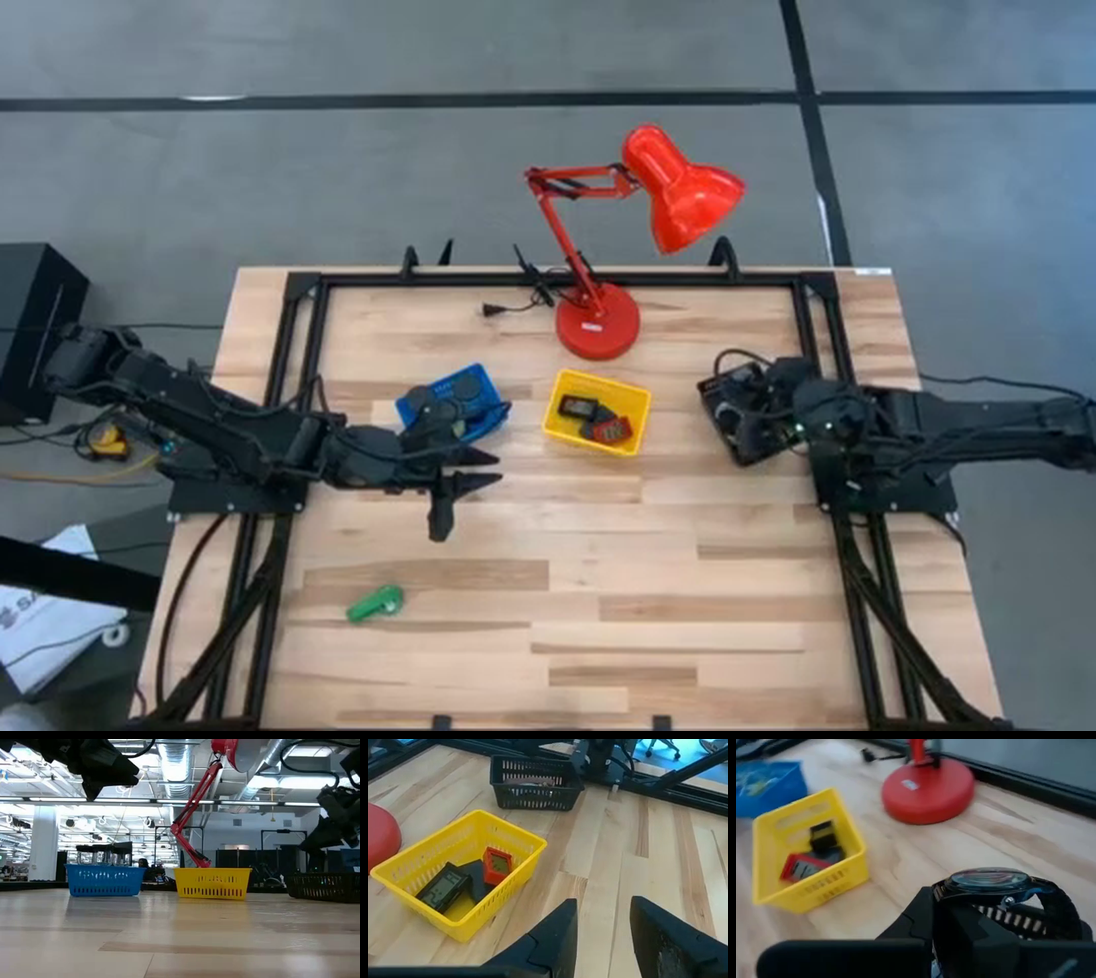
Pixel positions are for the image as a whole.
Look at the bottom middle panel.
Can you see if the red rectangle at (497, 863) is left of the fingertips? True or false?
true

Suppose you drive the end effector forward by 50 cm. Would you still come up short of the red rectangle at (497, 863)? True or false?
false

